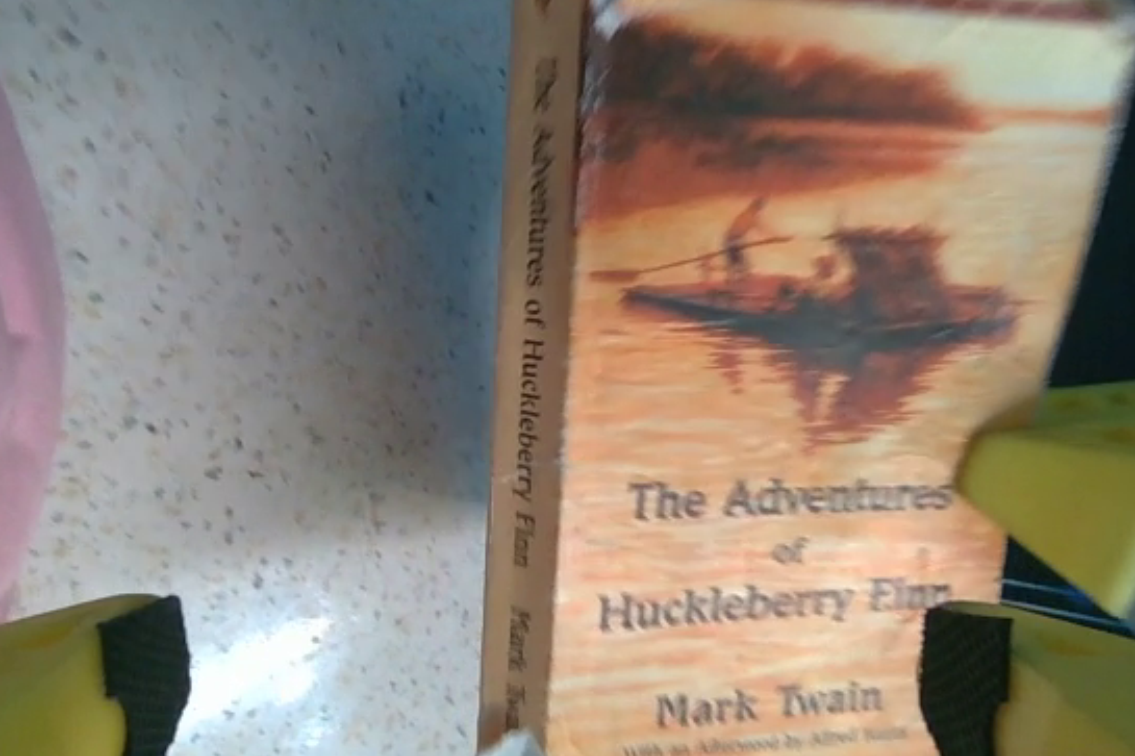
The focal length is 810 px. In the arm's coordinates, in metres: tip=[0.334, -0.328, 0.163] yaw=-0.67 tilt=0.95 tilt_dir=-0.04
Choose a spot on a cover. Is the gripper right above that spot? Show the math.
Cover: pixel (804, 365)
Going straight down, the gripper lands at: (88, 494)
Error right in the image ~ 0.087 m
Error up in the image ~ 0.032 m
Image right, in the arm's axes = (cos(yaw), sin(yaw)) = (cos(-0.67), sin(-0.67)) = (0.784, -0.621)
Image up, in the arm's axes = (-sin(yaw), cos(yaw)) = (0.621, 0.784)
Move = error right * image right + error up * image up = 0.087 * (0.784, -0.621) + 0.032 * (0.621, 0.784) = (0.088, -0.029) m
New position = tip + move = (0.334, -0.328) + (0.088, -0.029) = (0.422, -0.357) m
Length of the move = sqrt(0.088**2 + (-0.029)**2) = 0.093 m
Lined up (within 0.02 m)? 0.093 >= 0.02, so no
